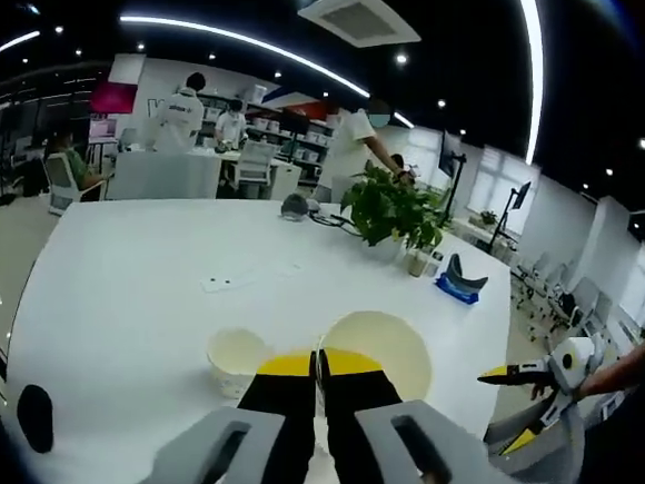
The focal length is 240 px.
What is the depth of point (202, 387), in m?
0.248
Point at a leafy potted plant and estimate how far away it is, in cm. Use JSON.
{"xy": [394, 208], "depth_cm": 71.4}
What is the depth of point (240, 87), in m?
4.381
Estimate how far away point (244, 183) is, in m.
2.883
